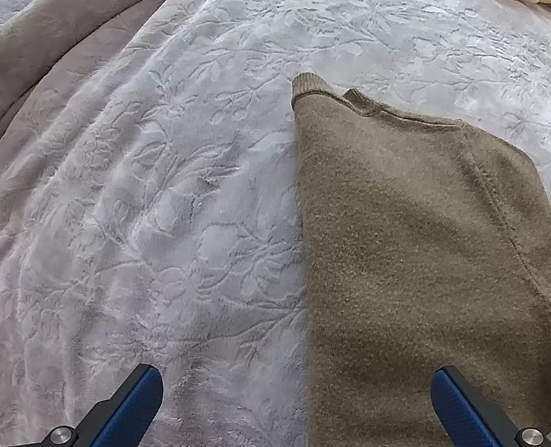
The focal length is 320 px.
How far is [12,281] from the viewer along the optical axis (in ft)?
0.845

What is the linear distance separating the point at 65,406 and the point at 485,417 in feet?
1.045

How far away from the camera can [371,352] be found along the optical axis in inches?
7.59

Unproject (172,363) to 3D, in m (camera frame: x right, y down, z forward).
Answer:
(-0.083, 0.108, 0.230)

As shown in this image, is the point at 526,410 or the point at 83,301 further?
the point at 83,301

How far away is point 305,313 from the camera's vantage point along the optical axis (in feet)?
0.792

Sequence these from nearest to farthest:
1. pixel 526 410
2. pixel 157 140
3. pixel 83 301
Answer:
1. pixel 526 410
2. pixel 83 301
3. pixel 157 140

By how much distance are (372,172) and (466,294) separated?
0.372 ft

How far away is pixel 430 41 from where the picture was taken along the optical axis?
13.48 inches

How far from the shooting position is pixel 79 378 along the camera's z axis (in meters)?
0.224

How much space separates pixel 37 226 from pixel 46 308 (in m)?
0.092

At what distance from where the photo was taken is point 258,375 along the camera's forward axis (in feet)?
0.744

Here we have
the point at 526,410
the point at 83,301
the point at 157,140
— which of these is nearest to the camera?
the point at 526,410

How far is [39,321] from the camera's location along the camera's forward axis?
24.3 centimetres

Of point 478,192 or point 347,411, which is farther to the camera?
point 478,192

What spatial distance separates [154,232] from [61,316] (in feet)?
0.399

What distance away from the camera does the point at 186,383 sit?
0.225m

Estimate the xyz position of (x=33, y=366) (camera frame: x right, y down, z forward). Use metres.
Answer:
(-0.242, 0.127, 0.229)

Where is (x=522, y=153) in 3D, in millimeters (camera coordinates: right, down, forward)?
(242, -81, 249)

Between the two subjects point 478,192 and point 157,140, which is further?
point 157,140

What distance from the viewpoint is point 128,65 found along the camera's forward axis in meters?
0.336

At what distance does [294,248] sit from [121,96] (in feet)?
0.852
